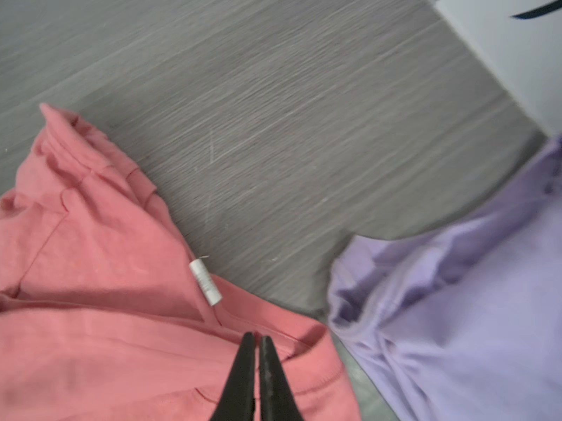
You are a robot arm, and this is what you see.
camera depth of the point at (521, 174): 19.7 cm
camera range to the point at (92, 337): 12.8 cm
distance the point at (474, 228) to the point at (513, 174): 6.2 cm
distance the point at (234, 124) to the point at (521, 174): 22.3 cm
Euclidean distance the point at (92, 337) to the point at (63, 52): 22.5 cm
